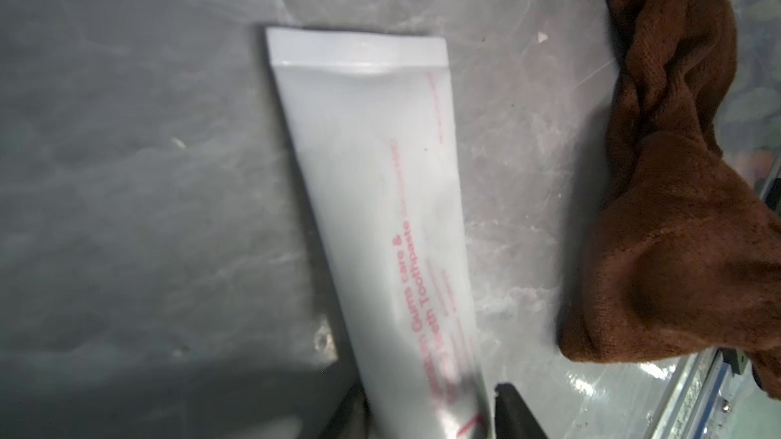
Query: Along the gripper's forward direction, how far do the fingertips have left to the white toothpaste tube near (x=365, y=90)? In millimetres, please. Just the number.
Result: 29
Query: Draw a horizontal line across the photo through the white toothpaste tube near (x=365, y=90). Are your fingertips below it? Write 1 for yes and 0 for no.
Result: 1
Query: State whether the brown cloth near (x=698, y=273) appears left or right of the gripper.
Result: right
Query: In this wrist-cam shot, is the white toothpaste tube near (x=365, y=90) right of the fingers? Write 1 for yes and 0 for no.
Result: 0
